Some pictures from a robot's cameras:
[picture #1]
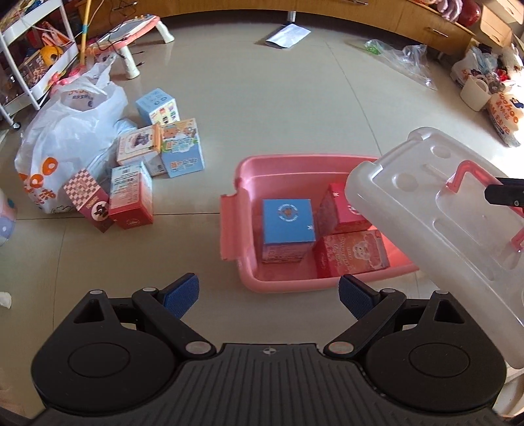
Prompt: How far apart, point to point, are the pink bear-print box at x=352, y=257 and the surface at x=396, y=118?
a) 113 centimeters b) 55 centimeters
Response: b)

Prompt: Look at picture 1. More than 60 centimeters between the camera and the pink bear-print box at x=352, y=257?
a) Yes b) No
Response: b)

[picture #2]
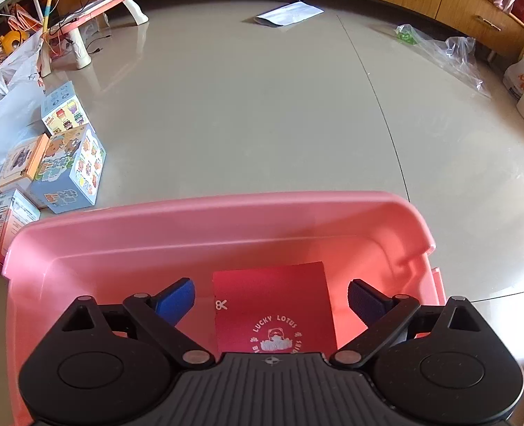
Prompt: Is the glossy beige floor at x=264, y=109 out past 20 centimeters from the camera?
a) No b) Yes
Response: b)

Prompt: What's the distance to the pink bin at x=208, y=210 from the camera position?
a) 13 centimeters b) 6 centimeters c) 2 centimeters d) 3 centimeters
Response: a)

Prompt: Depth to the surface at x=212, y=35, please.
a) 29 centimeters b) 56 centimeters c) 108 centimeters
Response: b)

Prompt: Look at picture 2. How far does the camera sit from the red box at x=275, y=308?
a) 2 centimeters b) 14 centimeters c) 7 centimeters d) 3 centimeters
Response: b)

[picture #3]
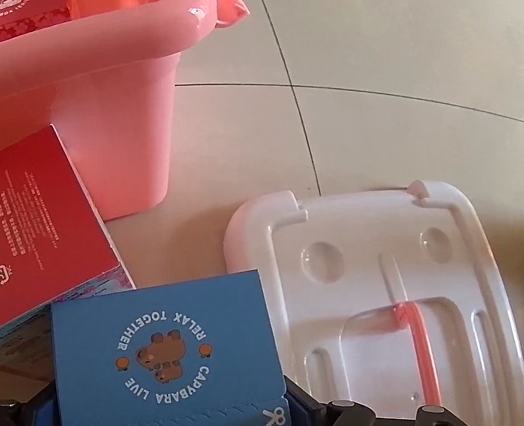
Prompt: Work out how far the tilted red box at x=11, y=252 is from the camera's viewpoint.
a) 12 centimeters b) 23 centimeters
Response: a)

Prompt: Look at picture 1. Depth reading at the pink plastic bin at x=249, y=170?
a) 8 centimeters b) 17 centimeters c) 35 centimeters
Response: c)

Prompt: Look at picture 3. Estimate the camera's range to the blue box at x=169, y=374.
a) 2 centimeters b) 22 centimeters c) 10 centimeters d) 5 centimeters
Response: c)

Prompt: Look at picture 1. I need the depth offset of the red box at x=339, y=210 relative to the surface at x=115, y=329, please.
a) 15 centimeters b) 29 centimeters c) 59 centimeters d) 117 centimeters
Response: b)

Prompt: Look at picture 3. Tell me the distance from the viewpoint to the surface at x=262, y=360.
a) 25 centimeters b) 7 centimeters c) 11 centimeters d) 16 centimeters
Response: c)

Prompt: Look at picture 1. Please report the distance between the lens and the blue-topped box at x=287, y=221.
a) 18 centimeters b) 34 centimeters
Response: b)

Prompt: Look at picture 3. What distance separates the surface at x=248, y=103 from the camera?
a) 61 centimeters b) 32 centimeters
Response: b)

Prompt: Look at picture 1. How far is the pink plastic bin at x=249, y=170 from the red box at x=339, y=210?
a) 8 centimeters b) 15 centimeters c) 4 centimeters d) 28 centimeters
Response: b)

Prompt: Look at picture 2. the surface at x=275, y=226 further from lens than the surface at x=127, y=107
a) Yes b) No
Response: b)

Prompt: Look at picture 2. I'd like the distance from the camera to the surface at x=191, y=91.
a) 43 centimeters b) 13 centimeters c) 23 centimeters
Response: a)

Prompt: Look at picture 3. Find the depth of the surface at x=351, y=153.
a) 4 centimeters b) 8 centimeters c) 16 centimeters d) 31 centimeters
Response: d)

